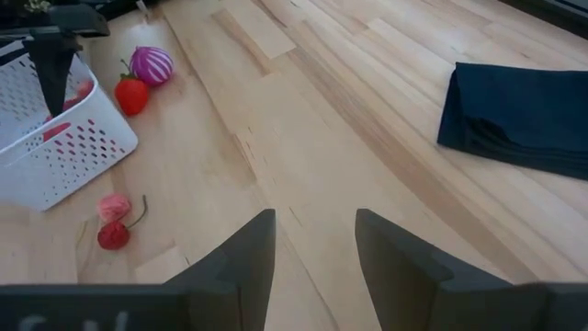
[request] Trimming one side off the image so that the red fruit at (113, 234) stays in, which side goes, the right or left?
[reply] right
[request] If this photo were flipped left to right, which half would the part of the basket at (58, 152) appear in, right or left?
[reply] right
